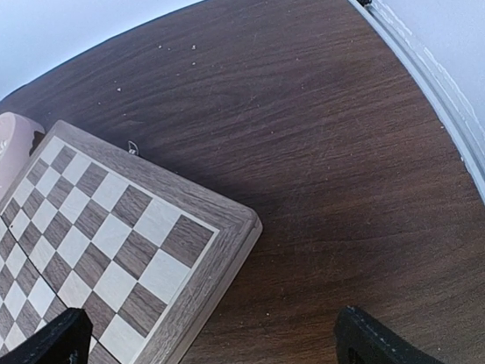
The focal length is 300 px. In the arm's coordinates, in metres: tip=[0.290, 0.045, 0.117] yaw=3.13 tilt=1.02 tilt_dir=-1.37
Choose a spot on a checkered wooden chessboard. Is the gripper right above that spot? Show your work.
Checkered wooden chessboard: at (80, 237)
Where the gripper would land: (267, 333)
Error right in the picture ≈ -0.150 m
Error up in the picture ≈ 0.078 m
Picture right, in the arm's axes = (cos(yaw), sin(yaw)) = (cos(3.13), sin(3.13)) = (-1.000, 0.012)
Picture up, in the arm's axes = (-sin(yaw), cos(yaw)) = (-0.012, -1.000)
Move = error right × picture right + error up × picture up = -0.150 × (-1.000, 0.012) + 0.078 × (-0.012, -1.000) = (0.149, -0.080) m
Goal = tip + move = (0.290, 0.045) + (0.149, -0.080) = (0.439, -0.035) m
Length of the move = √(0.149² + (-0.080)²) = 0.169 m
Lined up (within 0.02 m)? 0.169 ≥ 0.02, so no
